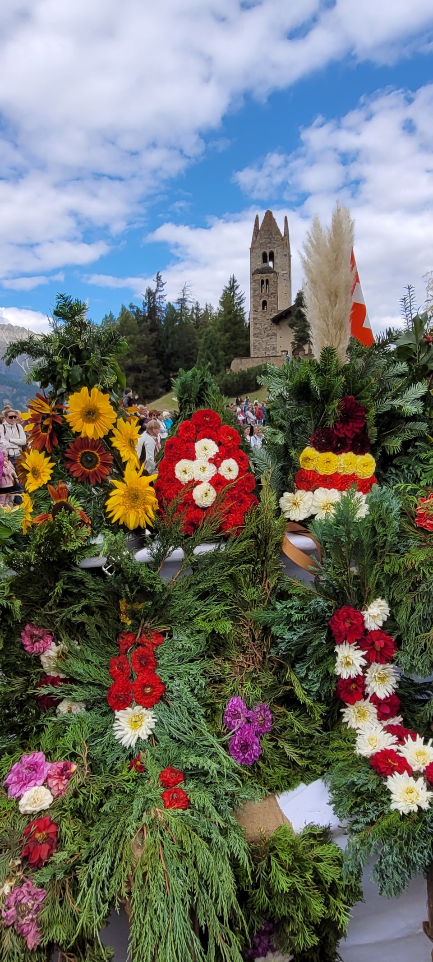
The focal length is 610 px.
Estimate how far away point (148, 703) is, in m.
1.841
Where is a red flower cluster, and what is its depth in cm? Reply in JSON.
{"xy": [223, 486], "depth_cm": 220.3}
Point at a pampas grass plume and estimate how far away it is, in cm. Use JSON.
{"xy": [330, 282], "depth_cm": 226.6}
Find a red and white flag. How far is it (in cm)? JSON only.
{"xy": [359, 310], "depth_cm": 265.4}
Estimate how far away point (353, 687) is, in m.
1.932
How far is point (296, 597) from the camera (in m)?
2.000
